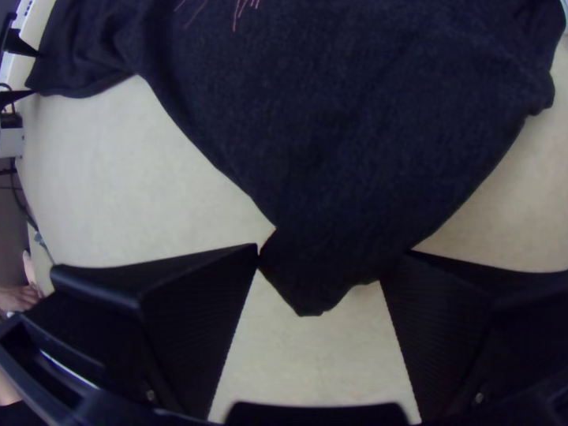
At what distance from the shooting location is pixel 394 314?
0.089 metres

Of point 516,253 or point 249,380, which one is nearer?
point 516,253

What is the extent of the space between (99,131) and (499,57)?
28.3 cm

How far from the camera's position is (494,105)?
7.8 centimetres

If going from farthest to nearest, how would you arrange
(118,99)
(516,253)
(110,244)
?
(110,244) → (118,99) → (516,253)

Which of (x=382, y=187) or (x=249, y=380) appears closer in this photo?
(x=382, y=187)

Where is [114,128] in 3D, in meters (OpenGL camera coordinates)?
(-0.142, 0.063, -0.184)

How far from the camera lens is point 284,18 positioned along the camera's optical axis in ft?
0.333

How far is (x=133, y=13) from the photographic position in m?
0.133

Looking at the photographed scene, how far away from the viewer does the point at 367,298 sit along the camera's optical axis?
143mm

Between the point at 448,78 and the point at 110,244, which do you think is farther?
the point at 110,244

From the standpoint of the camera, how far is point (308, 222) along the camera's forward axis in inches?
4.24

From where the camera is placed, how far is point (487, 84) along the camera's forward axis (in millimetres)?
76

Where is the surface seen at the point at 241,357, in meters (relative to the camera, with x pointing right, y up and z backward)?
(-0.036, -0.113, -0.189)

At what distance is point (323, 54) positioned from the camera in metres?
0.099

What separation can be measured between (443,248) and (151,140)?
19.6cm

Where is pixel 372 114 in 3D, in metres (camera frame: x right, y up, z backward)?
(0.034, 0.037, -0.095)

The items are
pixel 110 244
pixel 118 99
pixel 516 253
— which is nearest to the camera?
pixel 516 253

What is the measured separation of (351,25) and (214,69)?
0.068 metres

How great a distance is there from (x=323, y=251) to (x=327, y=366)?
0.110 meters

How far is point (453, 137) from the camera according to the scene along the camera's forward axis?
8.4 cm

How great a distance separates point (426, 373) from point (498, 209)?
0.096m

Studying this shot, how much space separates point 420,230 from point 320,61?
8.0 cm
